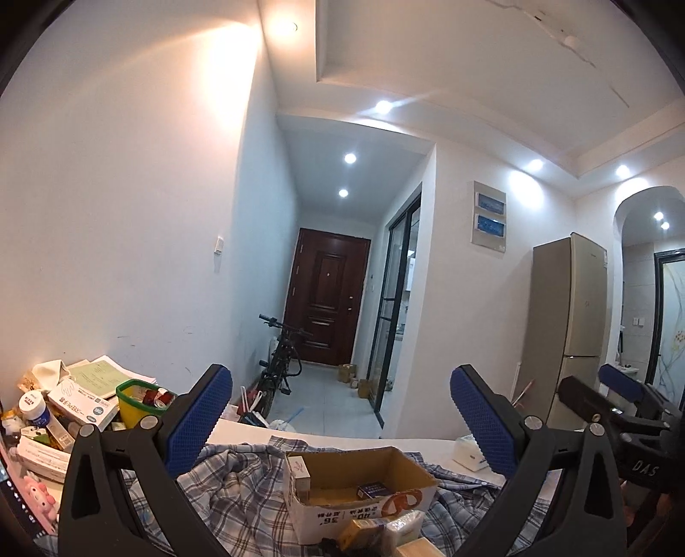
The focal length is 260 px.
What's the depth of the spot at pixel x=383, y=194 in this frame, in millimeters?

3047 mm

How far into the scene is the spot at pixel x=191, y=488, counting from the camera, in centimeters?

26.4 cm

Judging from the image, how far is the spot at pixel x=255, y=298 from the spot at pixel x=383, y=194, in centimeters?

193.2 cm

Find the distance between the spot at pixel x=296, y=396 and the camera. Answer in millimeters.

2675 mm

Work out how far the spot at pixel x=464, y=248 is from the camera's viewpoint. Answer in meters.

1.684 m

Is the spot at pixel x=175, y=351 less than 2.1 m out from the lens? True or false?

true

